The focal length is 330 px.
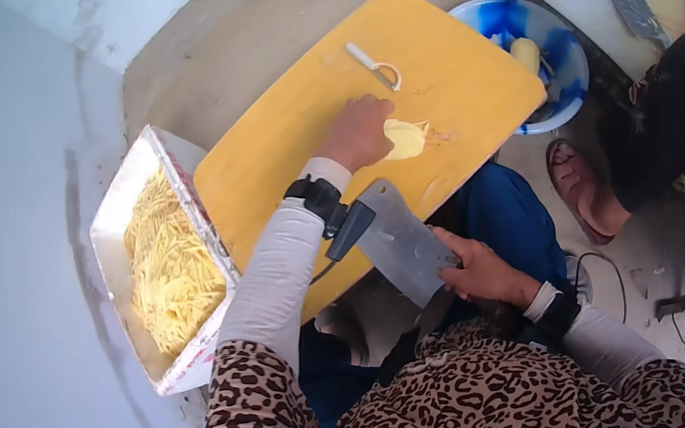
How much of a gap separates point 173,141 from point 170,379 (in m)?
0.617

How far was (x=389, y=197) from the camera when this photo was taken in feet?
1.582

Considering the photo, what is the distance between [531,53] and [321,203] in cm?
65.2

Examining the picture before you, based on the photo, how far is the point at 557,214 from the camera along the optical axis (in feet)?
2.097

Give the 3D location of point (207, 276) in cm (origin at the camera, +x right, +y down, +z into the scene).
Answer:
(-28.5, 13.5, 65.5)

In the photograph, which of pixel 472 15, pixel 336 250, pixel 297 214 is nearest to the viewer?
pixel 297 214

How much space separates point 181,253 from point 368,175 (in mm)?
457

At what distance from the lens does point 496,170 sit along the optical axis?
1.564 feet

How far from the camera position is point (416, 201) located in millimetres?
475

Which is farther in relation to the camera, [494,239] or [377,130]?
[494,239]

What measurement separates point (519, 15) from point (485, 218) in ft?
1.834

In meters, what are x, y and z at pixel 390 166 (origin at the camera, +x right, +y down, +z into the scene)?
(0.072, -0.071, 0.488)

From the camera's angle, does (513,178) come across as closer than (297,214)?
No

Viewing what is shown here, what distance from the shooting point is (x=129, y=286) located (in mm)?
781

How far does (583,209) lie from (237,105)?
3.415 feet

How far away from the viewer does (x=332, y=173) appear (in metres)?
0.336

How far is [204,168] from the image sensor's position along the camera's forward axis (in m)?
0.639

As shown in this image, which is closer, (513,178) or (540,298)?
(540,298)

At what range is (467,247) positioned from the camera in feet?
1.301

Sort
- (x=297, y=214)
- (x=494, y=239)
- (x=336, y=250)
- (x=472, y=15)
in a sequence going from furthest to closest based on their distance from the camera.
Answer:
(x=472, y=15) → (x=494, y=239) → (x=336, y=250) → (x=297, y=214)

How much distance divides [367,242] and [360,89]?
0.261 metres

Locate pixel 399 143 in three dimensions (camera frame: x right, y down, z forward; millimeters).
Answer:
(86, -105, 486)

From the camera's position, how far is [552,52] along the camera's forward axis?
62.3 cm
